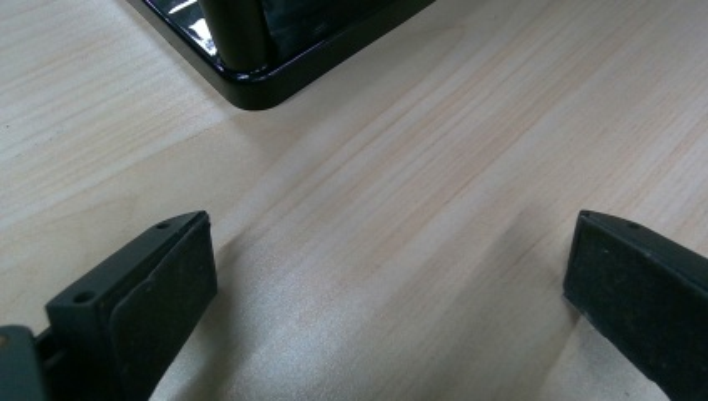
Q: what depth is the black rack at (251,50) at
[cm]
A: Roughly 11.0 centimetres.
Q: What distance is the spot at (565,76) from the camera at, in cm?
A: The camera is 13.1 centimetres from the spot at (565,76).
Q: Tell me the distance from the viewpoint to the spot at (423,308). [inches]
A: 3.7 inches from the camera.
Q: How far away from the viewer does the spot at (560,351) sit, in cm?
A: That's 9.0 centimetres.
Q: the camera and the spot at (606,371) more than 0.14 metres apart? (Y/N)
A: N
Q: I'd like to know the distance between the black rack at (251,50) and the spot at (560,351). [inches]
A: Roughly 4.7 inches.
